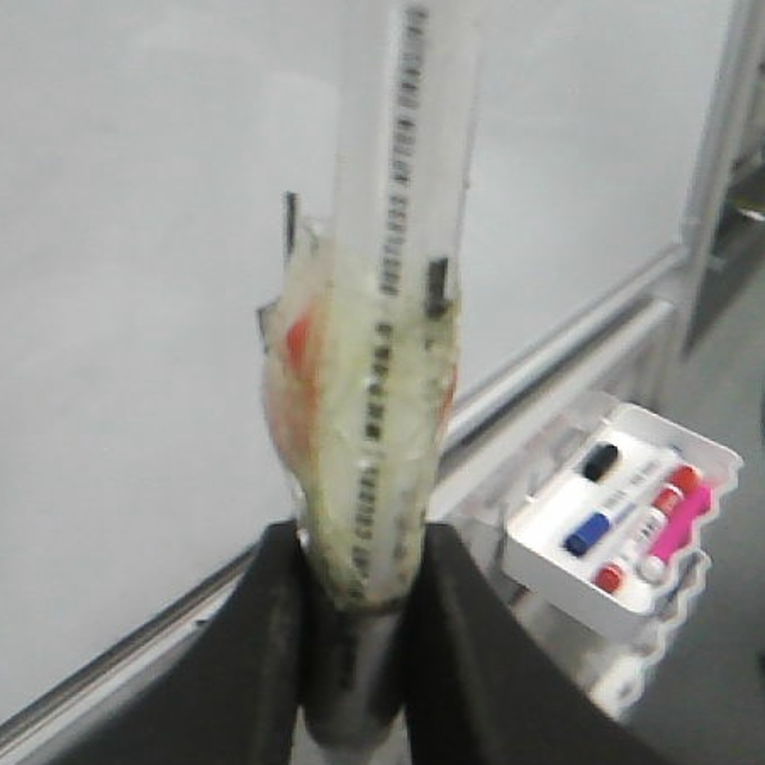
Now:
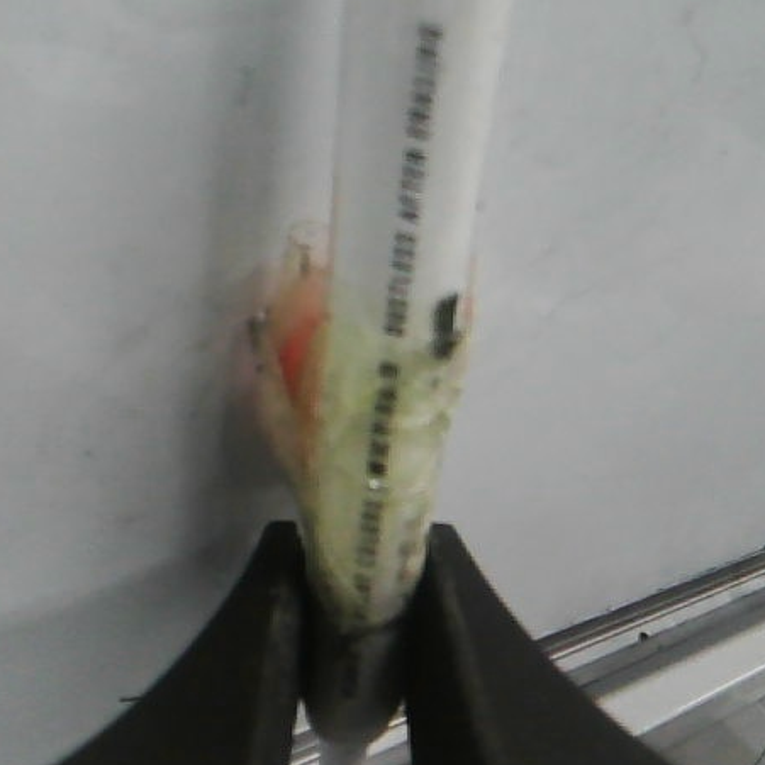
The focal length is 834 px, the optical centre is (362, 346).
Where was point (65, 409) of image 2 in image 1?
out of view
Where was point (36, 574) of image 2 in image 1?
out of view
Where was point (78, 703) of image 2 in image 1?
out of view
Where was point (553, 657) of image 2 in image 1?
[101, 676]
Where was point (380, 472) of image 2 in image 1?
moved
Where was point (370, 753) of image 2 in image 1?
out of view
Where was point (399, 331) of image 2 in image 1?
moved
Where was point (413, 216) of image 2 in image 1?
moved
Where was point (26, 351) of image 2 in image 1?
out of view
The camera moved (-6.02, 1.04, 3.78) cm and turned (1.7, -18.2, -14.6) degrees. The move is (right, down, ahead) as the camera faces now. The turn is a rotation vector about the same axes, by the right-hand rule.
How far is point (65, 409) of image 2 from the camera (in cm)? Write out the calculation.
Same point in image 1: out of view, so can't triangulate
Estimated depth ~ 9.6 cm
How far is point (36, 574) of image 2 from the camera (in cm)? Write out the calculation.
Same point in image 1: out of view, so can't triangulate
Estimated depth ~ 10.6 cm
